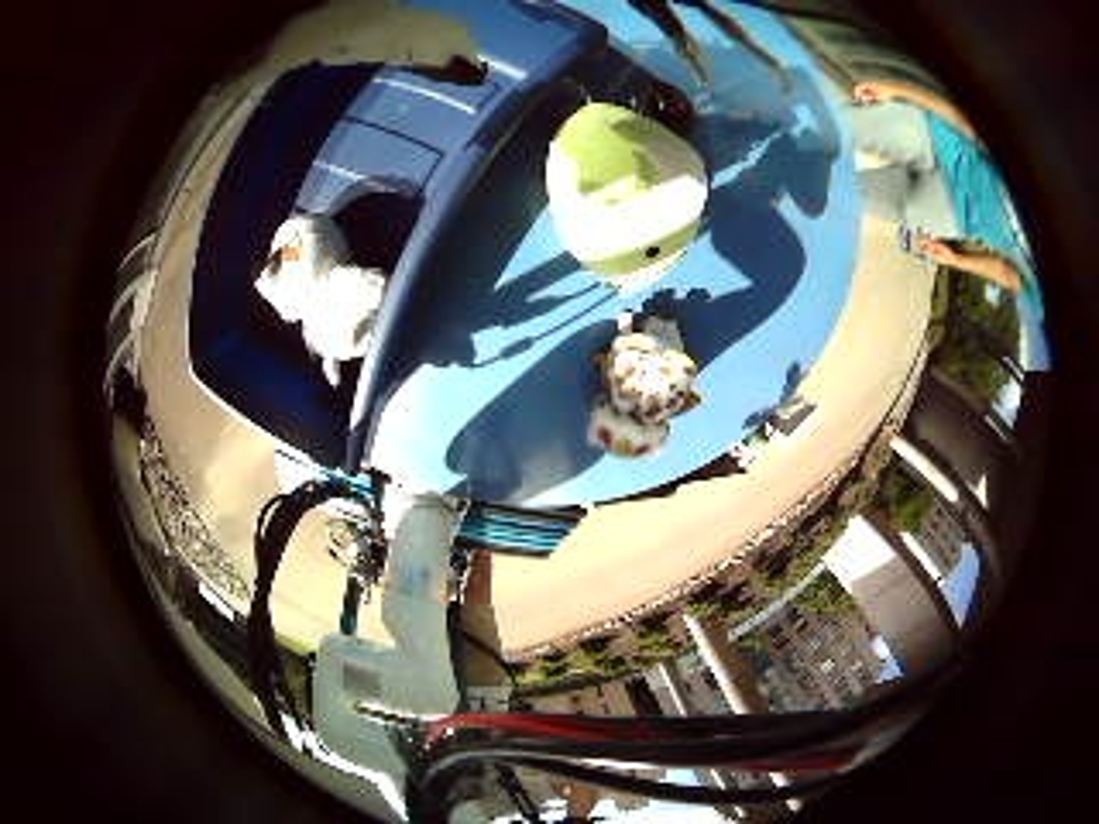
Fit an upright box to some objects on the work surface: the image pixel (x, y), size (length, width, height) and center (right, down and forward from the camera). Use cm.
- spotted plush toy: [647, 375]; [13.5, 9.3, 8.0]; [9.6, -2.7, 26.2] cm

